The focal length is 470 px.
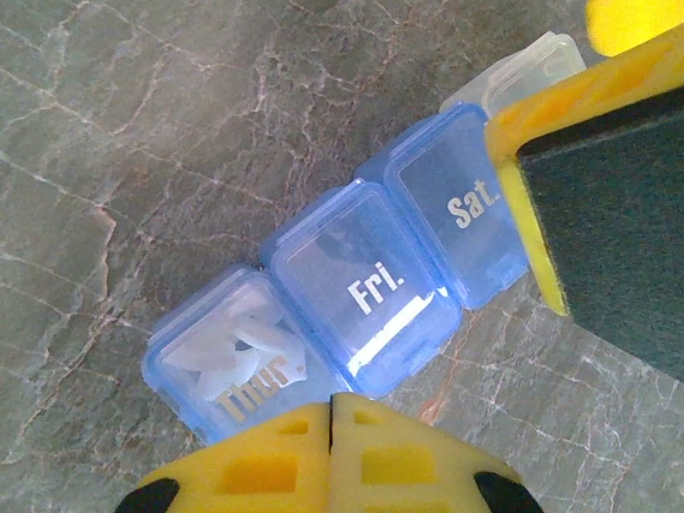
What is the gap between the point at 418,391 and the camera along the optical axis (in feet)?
0.422

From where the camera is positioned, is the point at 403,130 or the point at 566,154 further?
the point at 403,130

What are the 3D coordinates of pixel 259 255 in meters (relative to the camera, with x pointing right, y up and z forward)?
(-0.019, 0.000, 0.107)

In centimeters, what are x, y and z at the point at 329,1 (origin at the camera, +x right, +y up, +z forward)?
(-0.3, 5.9, 10.8)

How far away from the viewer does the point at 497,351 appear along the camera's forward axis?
136 millimetres

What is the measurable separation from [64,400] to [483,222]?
0.096m

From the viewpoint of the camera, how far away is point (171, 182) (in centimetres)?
10.0

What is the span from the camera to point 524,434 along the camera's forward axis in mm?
143

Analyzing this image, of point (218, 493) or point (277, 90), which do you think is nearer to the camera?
point (218, 493)

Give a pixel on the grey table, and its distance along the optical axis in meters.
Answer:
(96, 112), 0.094 meters

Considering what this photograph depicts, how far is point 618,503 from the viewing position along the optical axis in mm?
161

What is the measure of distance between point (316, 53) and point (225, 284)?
0.058 metres

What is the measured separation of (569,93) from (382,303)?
0.164 ft

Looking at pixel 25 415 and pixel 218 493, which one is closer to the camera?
pixel 218 493

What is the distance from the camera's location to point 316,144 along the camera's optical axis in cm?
11.1

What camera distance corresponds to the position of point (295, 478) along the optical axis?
7.0cm

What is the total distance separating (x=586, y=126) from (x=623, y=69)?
0.64 inches

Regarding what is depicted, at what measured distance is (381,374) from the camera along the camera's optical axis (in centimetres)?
9.8

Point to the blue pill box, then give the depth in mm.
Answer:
(361, 304), 95 mm
